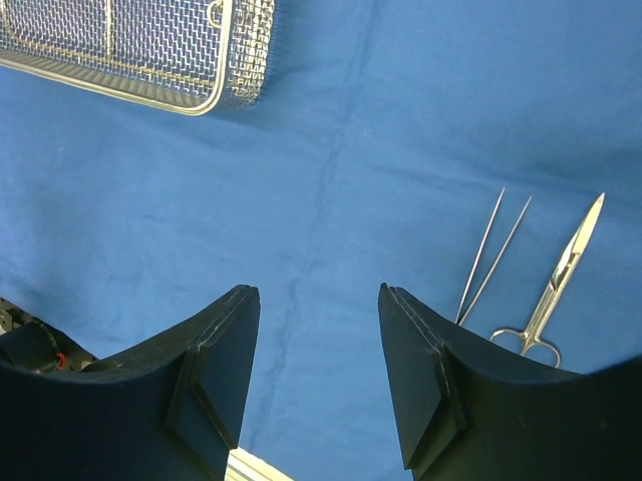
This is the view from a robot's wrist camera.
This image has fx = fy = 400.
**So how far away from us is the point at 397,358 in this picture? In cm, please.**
11.8 cm.

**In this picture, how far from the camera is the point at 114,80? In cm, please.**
33.6 cm.

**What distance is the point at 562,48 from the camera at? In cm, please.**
23.1 cm.

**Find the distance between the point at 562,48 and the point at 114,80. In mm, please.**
337 mm.

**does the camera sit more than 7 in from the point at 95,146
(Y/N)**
Y.

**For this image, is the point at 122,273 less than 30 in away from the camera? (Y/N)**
Y.

